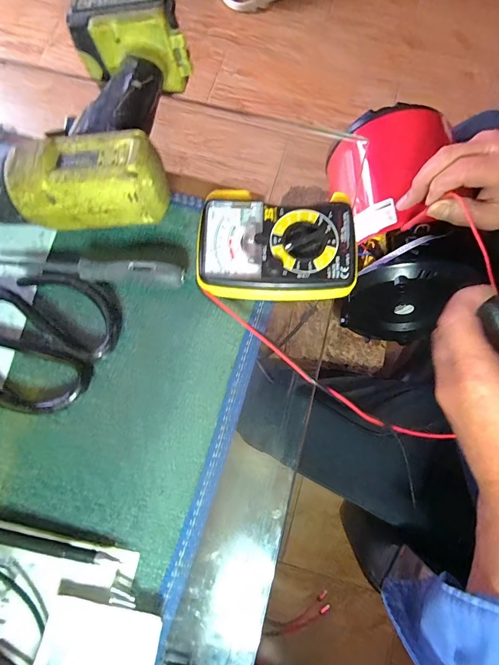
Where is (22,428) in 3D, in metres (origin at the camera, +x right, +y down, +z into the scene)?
(-0.166, 0.071, 0.255)

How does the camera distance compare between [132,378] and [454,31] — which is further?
[454,31]

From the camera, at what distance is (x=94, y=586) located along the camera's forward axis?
0.732ft

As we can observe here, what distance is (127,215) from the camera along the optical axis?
24.5 centimetres

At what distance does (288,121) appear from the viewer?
3.522 feet

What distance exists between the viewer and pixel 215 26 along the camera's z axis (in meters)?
1.22

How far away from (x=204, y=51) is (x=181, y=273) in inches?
52.01

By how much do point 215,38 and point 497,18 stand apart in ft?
3.37

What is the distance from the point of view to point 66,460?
24.7cm

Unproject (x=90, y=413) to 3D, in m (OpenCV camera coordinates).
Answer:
(-0.117, 0.060, 0.253)

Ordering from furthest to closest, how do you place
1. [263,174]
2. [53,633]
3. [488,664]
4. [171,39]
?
[263,174] → [171,39] → [53,633] → [488,664]

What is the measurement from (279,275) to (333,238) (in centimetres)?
4.8

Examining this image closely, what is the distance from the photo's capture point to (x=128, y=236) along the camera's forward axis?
0.28m

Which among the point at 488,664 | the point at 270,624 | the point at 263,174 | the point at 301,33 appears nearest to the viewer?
the point at 488,664

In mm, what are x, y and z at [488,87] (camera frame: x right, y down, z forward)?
(813, -828, 1101)

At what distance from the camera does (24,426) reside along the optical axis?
255 millimetres

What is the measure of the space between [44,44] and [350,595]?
201.3cm

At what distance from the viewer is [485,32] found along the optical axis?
116.8 cm

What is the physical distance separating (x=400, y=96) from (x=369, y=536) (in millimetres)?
1337

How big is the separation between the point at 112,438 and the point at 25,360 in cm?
8.9

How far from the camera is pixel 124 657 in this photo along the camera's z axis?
21.1 centimetres

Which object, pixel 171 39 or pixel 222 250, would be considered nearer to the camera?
pixel 222 250

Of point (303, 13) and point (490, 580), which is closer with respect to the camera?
point (490, 580)
